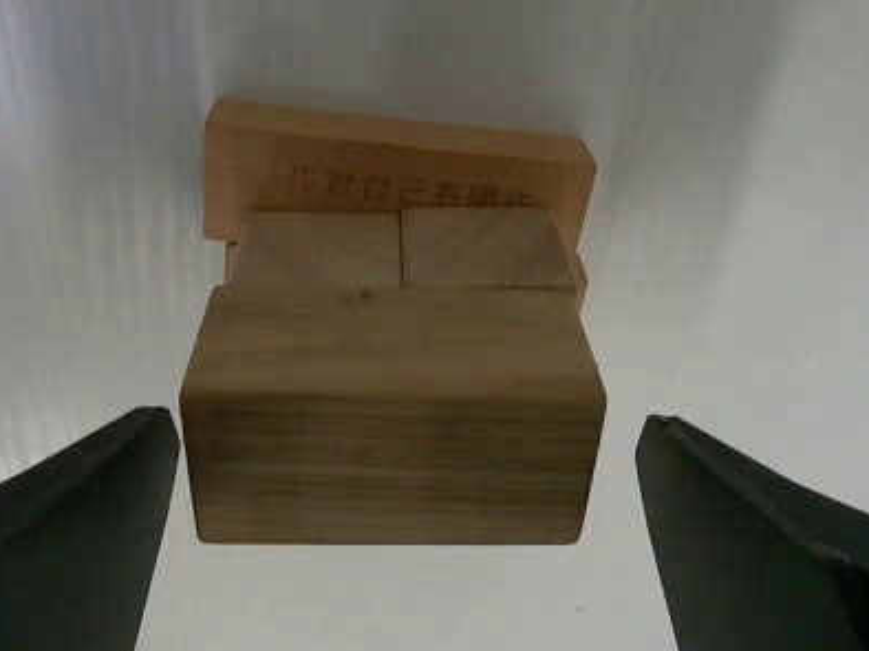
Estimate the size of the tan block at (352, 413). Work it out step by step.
Real size ≈ 5.9 cm
Edge pixels: (181, 413), (603, 413)
Size in the image = 603 - 181 = 422 px
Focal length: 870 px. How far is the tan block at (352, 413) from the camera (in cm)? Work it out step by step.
Depth = focal length × real size / size in the image = 870 × 5.9 / 422 = 12.2 cm
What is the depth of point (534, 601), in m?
0.254
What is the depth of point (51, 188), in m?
0.179
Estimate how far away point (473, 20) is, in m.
0.164
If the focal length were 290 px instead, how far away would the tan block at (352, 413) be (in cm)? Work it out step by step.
Depth = focal length × real size / size in the image = 290 × 5.9 / 422 = 4.1 cm
